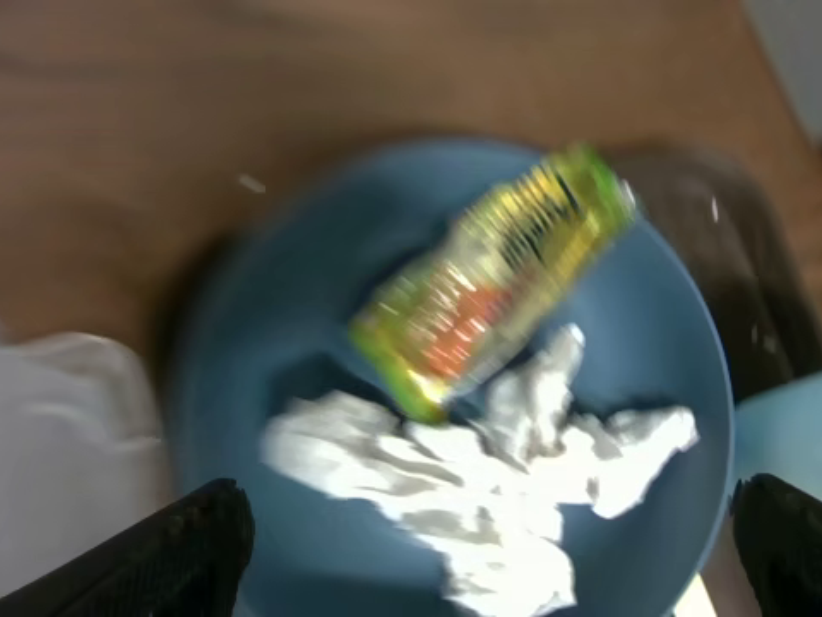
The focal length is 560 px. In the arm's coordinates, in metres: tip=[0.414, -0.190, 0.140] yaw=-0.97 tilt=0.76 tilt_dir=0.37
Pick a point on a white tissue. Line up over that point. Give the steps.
White tissue: pixel (471, 485)
Where the gripper would land: (417, 484)
Gap right in the image ≈ 0.021 m
Gap up in the image ≈ 0.000 m
Image right, in the arm's axes = (cos(yaw), sin(yaw)) = (cos(-0.97), sin(-0.97)) = (0.565, -0.825)
Image up, in the arm's axes = (-sin(yaw), cos(yaw)) = (0.825, 0.565)
Move = gap right * image right + gap up * image up = 0.021 * (0.565, -0.825) + 0.000 * (0.825, 0.565) = (0.012, -0.017) m
Goal = tip + move = (0.414, -0.190) + (0.012, -0.017) = (0.426, -0.207) m
Length of the move = sqrt(0.012^2 + (-0.017)^2) = 0.021 m
Lined up before moving (within 0.02 m)? 0.021 >= 0.02, so no
